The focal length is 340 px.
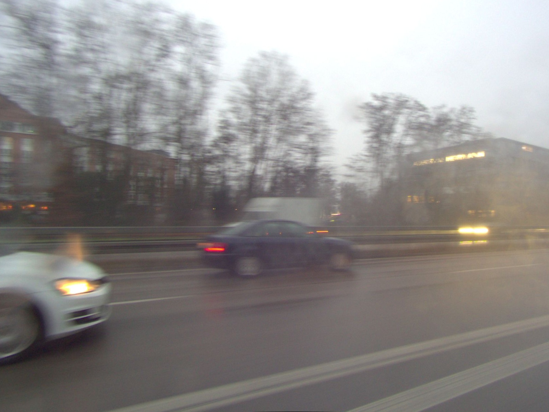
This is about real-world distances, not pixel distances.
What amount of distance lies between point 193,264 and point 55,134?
26.9 metres

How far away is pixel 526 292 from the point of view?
6332 mm

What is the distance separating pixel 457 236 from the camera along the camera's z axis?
15.8m

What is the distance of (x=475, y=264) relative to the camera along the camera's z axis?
975cm

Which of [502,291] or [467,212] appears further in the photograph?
[467,212]

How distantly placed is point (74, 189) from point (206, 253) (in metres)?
27.9

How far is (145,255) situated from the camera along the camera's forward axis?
23.6 feet

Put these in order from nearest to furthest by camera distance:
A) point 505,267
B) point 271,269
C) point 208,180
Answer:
point 271,269 → point 505,267 → point 208,180

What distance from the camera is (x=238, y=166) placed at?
36.4 m

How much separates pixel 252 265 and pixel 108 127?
25.1 metres

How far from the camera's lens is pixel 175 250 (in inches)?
291

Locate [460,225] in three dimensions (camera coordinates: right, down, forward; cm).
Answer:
(917, 91, 1604)

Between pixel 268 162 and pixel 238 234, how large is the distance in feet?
129

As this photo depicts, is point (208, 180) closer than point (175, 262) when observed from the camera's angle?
No

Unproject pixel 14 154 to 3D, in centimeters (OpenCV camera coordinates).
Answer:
(-5924, -1120, 8119)

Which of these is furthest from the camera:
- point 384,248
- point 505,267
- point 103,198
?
point 103,198

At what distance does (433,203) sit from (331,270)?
37.4 meters

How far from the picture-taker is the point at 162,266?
24.6ft

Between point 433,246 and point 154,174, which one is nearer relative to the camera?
point 433,246

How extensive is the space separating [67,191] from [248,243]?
22.6 metres

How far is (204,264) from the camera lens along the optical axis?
303 inches

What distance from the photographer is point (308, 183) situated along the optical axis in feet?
144

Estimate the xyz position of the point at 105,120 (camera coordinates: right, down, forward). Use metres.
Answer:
(-15.35, -7.48, 31.87)
